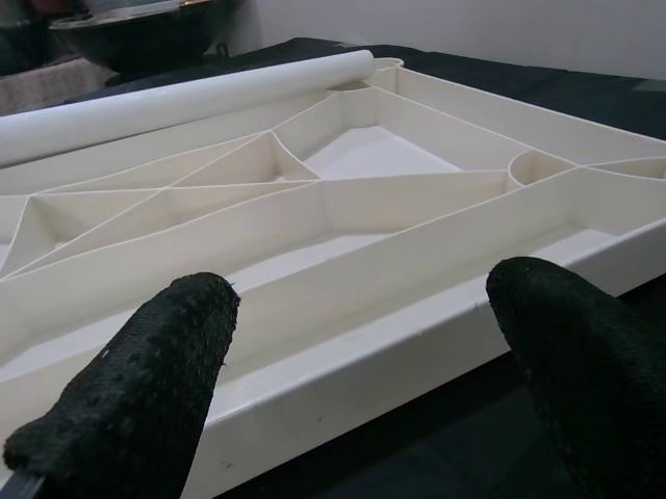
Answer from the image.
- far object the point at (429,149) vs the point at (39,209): point at (429,149)
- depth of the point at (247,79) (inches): 12.9
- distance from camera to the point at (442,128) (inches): 11.7
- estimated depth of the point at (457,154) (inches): 11.3
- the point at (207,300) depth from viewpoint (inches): 3.3
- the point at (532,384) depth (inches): 3.3
